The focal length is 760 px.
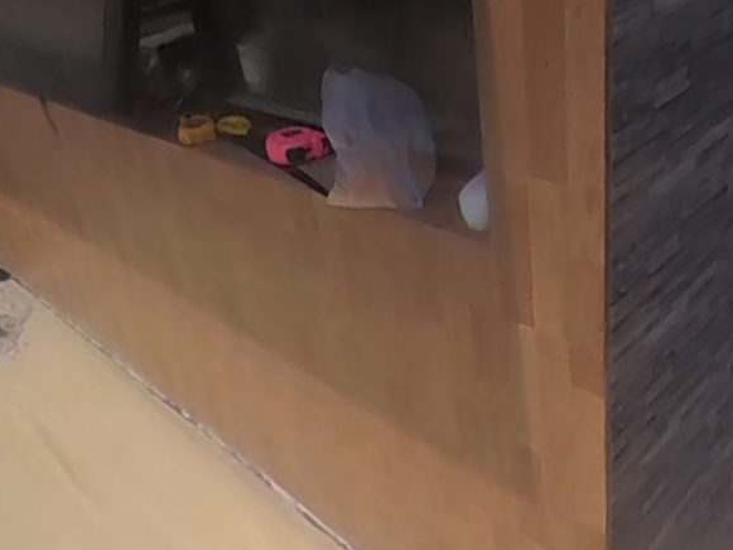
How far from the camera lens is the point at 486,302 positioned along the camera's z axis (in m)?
0.95

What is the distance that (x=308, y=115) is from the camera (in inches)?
49.67

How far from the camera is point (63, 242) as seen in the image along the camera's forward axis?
2.18 m

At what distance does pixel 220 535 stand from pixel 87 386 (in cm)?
88.1

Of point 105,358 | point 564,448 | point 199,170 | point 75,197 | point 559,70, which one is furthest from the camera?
point 105,358

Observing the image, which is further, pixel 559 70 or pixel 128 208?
pixel 128 208

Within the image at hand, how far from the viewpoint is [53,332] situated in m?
2.74

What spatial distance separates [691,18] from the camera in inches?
28.80

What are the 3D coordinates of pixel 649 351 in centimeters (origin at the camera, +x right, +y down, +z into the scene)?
(34.0, 9.1, 91.4)

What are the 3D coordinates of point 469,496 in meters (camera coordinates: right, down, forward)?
(0.160, 0.342, 1.187)

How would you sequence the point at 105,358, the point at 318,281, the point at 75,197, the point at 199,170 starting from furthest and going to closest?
the point at 105,358
the point at 75,197
the point at 199,170
the point at 318,281

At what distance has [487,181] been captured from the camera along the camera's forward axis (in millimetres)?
856

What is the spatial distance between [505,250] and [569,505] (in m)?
0.38

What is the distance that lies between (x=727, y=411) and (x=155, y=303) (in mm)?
1219

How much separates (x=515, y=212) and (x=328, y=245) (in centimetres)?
41.1

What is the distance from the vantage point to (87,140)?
1.73 metres

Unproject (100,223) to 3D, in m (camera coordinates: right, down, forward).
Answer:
(-0.674, -0.130, 1.923)

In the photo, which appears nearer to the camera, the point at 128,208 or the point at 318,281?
the point at 318,281

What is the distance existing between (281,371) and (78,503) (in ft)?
3.25

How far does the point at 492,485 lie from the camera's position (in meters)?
1.12

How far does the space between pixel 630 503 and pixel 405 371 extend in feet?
1.18

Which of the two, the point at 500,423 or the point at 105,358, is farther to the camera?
the point at 105,358

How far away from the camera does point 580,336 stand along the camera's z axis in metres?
0.85
